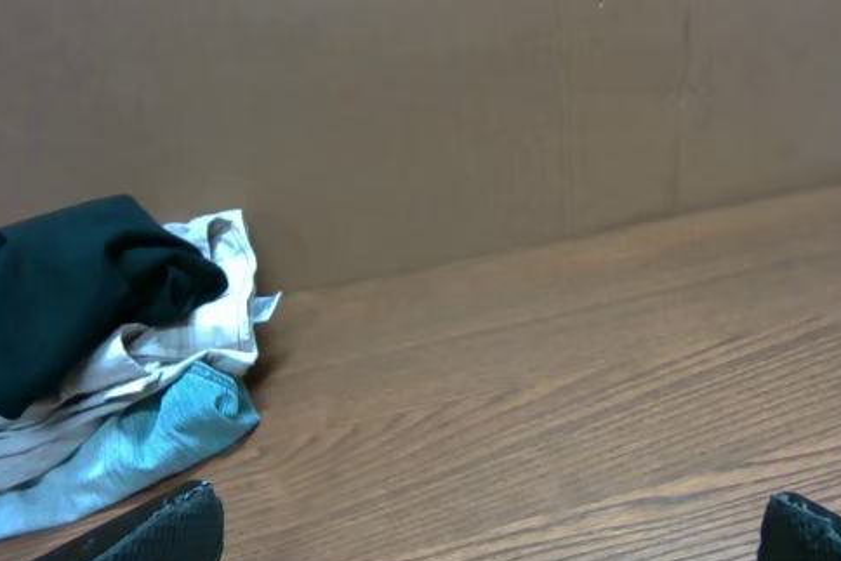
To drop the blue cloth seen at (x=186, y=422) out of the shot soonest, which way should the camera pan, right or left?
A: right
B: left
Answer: A
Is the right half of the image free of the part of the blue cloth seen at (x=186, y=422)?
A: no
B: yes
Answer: B
